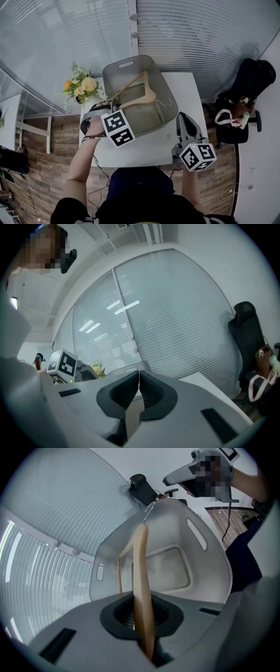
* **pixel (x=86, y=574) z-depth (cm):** 29.9
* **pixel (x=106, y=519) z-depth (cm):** 41.2
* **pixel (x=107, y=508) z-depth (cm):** 41.3
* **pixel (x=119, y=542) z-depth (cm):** 27.9
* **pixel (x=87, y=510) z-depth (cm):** 29.1
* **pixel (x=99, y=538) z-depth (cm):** 37.1
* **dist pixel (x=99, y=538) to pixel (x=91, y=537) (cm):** 5.3
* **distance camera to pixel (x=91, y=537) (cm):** 32.7
